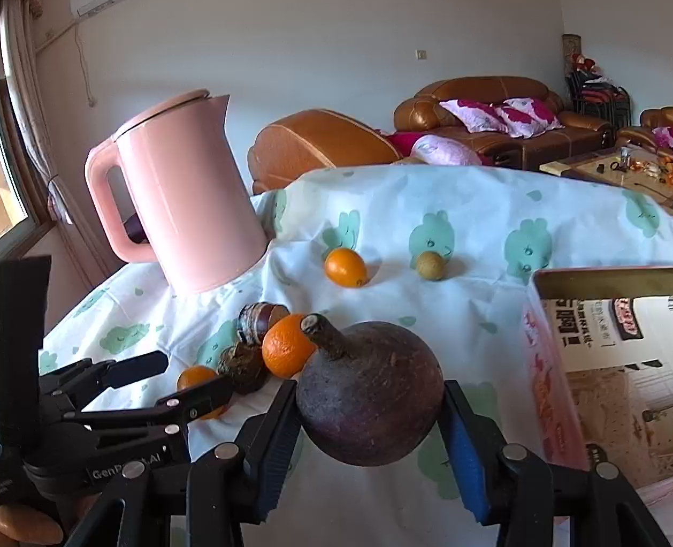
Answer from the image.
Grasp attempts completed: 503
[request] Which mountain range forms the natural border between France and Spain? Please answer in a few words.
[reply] The Pyrenees
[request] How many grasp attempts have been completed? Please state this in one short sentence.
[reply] A total of 503 grasp attempts have been completed.
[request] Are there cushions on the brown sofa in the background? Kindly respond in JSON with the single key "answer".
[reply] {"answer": "yes"}
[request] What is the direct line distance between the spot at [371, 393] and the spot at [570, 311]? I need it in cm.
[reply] 18.6
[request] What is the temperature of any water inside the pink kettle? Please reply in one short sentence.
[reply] The photo does not show whether the kettle holds water or how warm it might be.
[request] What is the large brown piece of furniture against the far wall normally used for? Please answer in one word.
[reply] Sitting
